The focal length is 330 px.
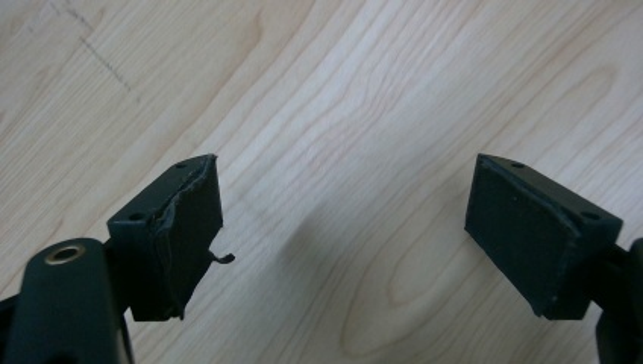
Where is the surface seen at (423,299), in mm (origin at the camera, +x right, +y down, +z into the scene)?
(32, 36, 100)

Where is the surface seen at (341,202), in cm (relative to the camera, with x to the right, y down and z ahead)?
(0.8, 0.7, 11.7)

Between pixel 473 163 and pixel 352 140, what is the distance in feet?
0.140

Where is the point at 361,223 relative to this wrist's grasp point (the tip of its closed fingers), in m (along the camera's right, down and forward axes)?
(0.004, 0.008, 0.000)

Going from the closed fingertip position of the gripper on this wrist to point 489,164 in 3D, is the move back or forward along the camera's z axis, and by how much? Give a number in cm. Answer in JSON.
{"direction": "back", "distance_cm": 2.8}

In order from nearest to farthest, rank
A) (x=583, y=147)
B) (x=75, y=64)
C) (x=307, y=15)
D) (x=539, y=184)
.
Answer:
(x=539, y=184)
(x=583, y=147)
(x=307, y=15)
(x=75, y=64)

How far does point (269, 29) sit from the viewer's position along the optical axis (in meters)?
0.151

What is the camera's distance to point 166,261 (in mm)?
71

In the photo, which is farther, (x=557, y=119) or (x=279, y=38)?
(x=279, y=38)

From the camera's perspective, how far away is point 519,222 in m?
0.075

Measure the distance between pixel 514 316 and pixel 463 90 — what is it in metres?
0.075

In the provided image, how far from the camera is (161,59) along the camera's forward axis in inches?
6.50

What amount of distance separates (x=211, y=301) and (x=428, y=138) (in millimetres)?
97

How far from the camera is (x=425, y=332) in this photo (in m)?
0.098

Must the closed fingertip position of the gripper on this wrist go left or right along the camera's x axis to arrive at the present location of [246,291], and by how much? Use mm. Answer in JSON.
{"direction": "left", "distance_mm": 37}

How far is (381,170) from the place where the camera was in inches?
4.60

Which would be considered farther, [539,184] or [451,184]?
[451,184]

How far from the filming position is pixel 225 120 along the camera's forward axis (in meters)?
0.142

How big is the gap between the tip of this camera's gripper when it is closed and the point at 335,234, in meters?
0.013

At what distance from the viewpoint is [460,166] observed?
0.360 feet

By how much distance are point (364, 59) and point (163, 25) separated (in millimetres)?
115

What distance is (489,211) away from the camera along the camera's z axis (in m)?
0.085

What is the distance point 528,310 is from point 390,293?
0.039 m

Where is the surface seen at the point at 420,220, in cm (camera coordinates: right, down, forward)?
(3.3, 1.3, 10.8)

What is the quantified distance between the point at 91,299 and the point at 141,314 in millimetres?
21

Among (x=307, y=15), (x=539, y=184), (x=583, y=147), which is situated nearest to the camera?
(x=539, y=184)

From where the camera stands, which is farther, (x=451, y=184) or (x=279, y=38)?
(x=279, y=38)
